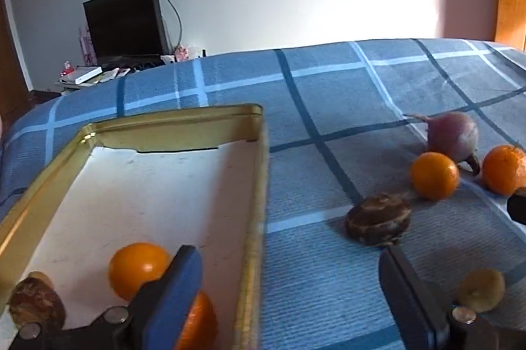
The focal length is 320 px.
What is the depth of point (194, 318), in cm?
12.9
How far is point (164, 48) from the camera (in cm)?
158.0
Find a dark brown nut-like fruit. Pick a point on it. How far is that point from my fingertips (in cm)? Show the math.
Where the fingertips would meet: pixel (288, 252), depth ~ 13.1 cm
Dark brown nut-like fruit: pixel (378, 221), depth ~ 19.1 cm
Ahead = object depth - fingertip depth = 19.1 - 13.1 = 6.0 cm
Right of the fingertips ~ 5.5 cm
Down from the fingertips ~ -0.2 cm
Straight-line distance = sqrt(ahead**2 + right**2 + down**2) = sqrt(6.0**2 + 5.5**2 + (-0.2)**2) = 8.1 cm
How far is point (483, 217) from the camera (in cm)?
21.6
